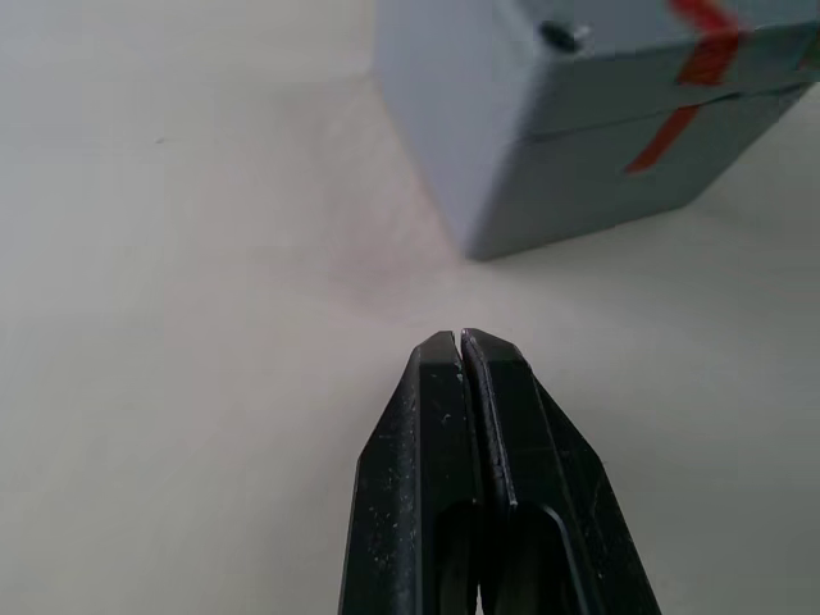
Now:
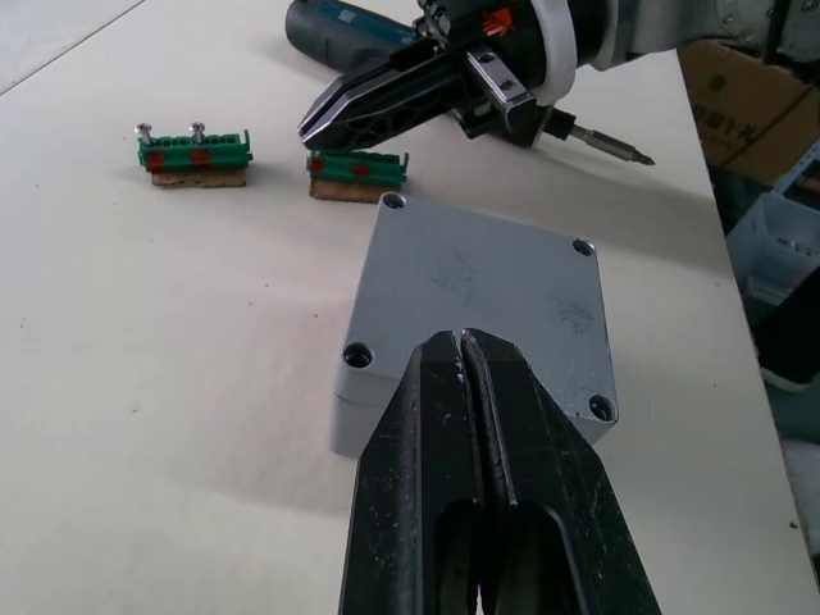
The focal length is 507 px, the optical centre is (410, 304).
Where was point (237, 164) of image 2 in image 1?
out of view
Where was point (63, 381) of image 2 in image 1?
[42, 126]
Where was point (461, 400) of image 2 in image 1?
on the gripper
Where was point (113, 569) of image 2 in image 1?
[108, 346]
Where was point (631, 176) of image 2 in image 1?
out of view
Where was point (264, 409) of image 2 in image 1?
[306, 172]
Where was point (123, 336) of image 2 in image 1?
[120, 79]
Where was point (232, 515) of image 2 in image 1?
[264, 294]
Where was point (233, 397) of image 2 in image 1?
[265, 157]
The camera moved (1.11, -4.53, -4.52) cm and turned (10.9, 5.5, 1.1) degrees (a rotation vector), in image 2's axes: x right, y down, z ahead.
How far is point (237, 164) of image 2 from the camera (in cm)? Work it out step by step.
Same point in image 1: out of view, so can't triangulate
Depth ≈ 24.0 cm
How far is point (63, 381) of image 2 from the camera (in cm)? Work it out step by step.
Same point in image 1: (42, 126)
Lens distortion: small
With the camera's turn undone = (42, 126) rotated by (-10.9, -5.5, -1.1) degrees = (-20, 227)
Disparity in y = 227 − 381 = -154 px
Pixels from centre = 227 − 304 = -77 px
Depth = (focal length × move down − pixels from centre × move ahead) ÷ disparity = (507 × (-4.53) − (-77) × (-4.52)) ÷ (-154) = (-2296.71 − 348.04) ÷ (-154) = -2644.75 ÷ (-154) = 17.2 cm
